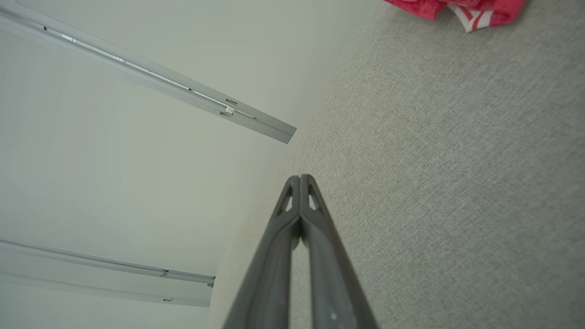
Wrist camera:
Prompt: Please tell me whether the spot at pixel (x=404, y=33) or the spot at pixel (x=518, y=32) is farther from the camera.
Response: The spot at pixel (x=404, y=33)

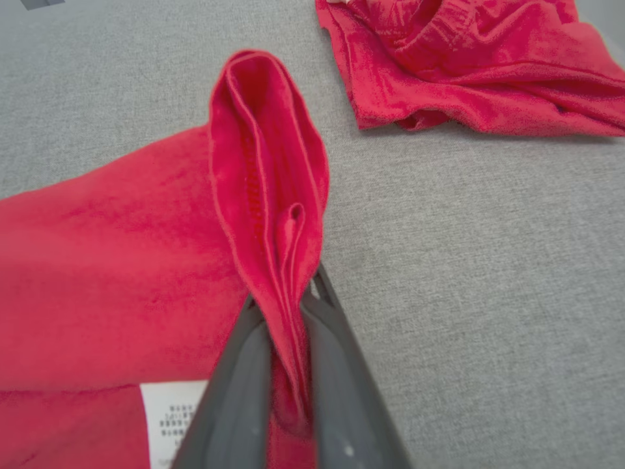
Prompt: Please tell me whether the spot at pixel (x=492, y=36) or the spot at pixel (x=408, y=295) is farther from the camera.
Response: The spot at pixel (x=492, y=36)

